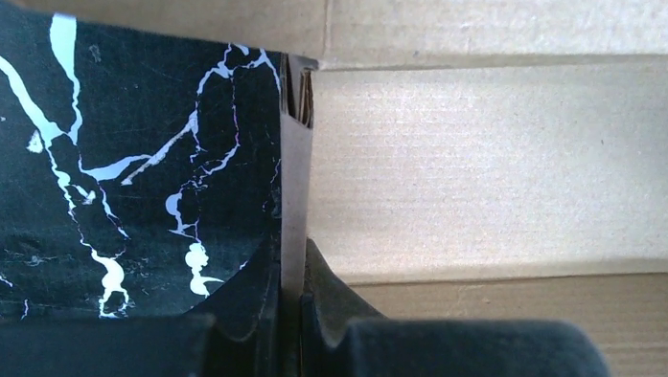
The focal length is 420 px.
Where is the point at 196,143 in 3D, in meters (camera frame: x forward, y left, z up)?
(0.127, 0.043, 0.014)

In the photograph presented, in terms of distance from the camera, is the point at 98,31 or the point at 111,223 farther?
the point at 111,223

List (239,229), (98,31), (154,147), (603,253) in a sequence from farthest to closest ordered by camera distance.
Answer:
(603,253) > (239,229) > (154,147) > (98,31)

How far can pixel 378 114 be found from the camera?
13.1cm

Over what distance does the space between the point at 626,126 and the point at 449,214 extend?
0.211 ft

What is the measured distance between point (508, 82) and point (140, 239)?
0.13 m

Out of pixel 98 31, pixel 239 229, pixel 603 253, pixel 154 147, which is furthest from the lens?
pixel 603 253

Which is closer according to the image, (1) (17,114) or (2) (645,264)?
(1) (17,114)

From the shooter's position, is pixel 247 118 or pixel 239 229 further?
pixel 239 229

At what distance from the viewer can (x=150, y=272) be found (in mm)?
155

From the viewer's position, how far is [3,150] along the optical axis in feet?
0.38

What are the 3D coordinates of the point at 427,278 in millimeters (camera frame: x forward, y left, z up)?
(178, -39, -38)

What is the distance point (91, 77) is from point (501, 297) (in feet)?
0.56

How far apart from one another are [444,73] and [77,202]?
125 mm

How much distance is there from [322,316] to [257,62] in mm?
73

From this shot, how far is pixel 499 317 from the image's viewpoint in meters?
0.17

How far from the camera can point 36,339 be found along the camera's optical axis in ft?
0.10

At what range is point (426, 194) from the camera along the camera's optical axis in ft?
0.50

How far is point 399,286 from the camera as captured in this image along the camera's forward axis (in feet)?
0.58

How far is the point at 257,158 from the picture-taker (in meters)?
0.13

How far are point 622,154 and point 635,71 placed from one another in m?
0.03

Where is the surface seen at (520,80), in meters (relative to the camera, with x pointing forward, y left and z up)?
(0.132, -0.057, 0.033)

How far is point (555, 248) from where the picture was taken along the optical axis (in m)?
0.17
